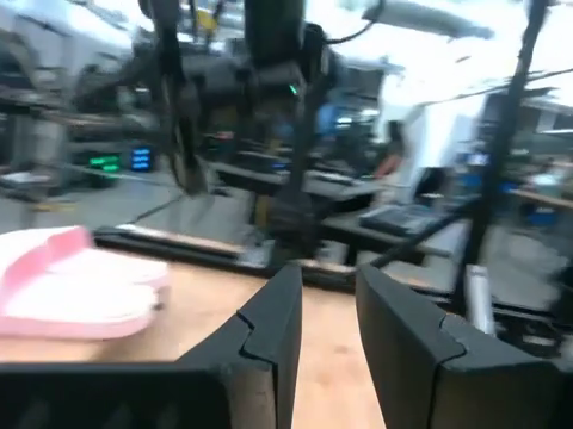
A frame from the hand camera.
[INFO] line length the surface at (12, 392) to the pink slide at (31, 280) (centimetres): 44.3
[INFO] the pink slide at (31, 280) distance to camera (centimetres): 40.6
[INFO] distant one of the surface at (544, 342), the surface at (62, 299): surface at (544, 342)
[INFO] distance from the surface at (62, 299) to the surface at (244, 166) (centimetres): 92.6
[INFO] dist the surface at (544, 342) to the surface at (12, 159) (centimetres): 465.7
